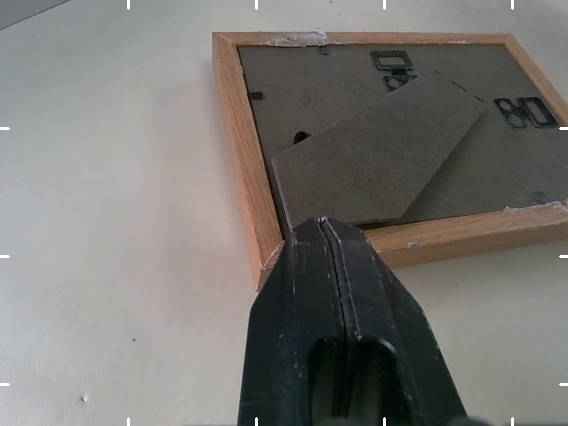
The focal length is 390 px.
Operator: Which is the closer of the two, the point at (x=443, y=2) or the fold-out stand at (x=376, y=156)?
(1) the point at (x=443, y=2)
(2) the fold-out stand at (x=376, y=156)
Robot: 2
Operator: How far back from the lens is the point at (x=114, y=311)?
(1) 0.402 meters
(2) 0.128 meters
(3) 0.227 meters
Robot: 2
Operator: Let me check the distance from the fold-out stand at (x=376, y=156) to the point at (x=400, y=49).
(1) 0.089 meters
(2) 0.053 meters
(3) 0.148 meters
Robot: 1
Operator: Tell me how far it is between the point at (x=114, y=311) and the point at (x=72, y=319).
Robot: 0.013 meters
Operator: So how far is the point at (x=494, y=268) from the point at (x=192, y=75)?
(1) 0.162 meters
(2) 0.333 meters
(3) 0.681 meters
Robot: 1
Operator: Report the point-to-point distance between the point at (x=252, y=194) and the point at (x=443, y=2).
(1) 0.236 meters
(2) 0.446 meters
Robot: 1
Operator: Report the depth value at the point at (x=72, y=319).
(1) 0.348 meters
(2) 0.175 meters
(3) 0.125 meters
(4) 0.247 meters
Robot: 3
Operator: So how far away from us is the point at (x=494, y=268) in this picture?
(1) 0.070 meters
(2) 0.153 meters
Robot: 2
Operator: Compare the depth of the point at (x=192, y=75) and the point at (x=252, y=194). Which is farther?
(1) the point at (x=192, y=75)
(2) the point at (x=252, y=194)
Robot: 1
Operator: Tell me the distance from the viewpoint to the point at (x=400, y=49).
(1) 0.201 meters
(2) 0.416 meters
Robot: 1
